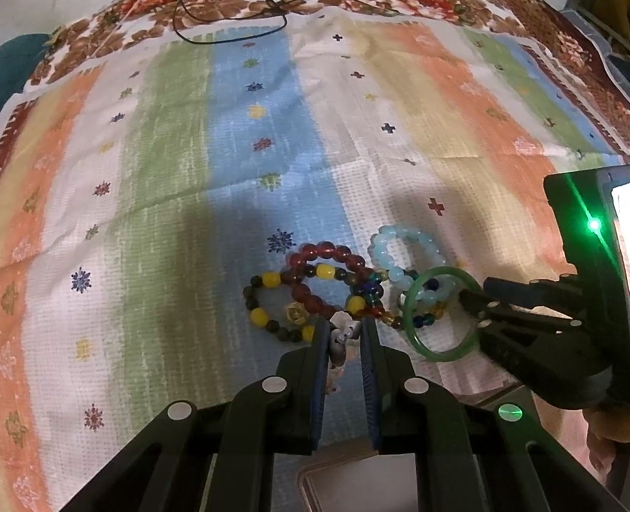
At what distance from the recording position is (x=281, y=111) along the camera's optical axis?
0.318m

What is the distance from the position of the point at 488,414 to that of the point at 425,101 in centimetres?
37.9

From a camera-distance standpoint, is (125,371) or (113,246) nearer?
(125,371)

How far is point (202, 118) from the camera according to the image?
1.023 ft

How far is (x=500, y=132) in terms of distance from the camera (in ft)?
1.063

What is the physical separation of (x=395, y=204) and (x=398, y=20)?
0.493 meters

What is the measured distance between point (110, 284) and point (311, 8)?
1.950ft

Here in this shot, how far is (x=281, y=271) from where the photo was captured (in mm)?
238

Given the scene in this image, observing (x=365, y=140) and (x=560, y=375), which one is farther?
(x=365, y=140)

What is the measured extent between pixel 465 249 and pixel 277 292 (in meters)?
0.163

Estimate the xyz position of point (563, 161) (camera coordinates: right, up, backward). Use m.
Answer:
(0.351, 0.137, -0.316)

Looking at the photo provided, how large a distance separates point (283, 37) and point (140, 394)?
0.509 metres

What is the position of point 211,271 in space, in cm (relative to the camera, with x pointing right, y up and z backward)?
(-8.2, -1.2, -23.5)

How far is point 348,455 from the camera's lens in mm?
125

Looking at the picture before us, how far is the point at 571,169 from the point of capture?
31.1 cm

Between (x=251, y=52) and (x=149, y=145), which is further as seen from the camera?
(x=251, y=52)

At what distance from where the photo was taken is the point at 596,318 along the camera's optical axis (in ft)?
0.268

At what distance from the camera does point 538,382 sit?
9.9 centimetres

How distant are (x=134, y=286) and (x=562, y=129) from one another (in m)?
0.629

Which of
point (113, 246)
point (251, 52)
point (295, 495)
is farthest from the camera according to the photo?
point (251, 52)

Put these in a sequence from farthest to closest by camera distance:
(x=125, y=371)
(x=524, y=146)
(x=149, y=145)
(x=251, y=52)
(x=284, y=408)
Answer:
(x=251, y=52), (x=524, y=146), (x=149, y=145), (x=125, y=371), (x=284, y=408)

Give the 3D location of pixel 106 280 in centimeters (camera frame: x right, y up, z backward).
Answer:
(-18.1, -2.1, -22.1)

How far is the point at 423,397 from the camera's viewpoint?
0.068 metres
